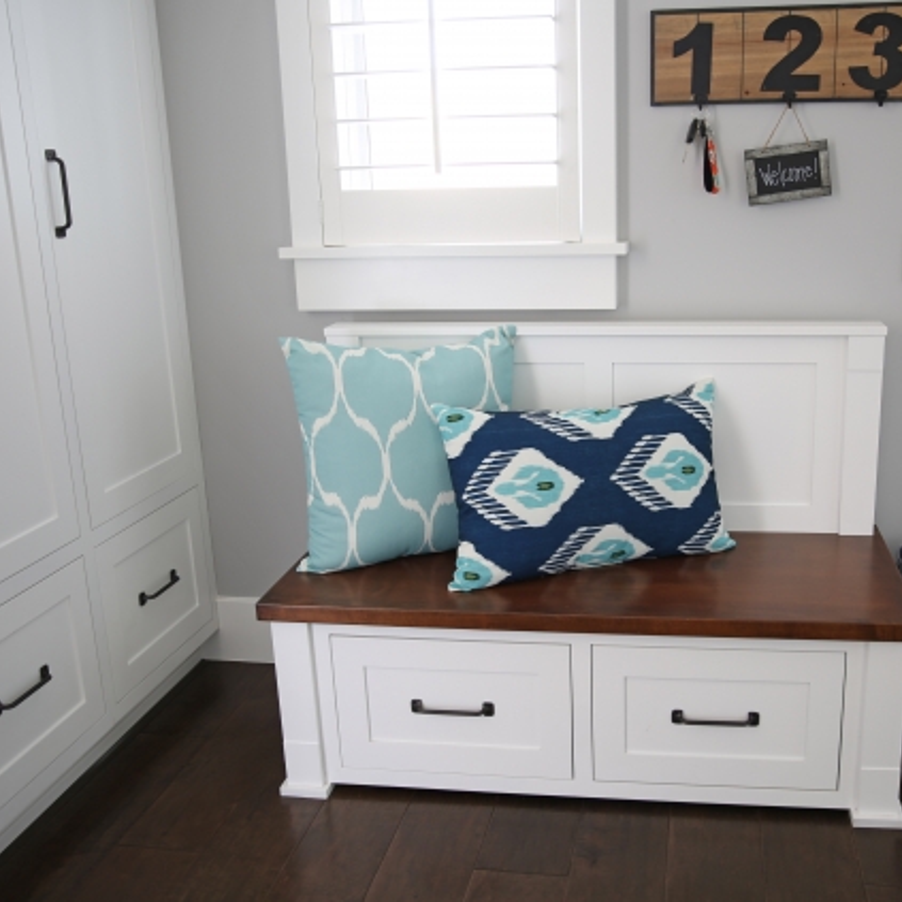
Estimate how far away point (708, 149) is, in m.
2.09
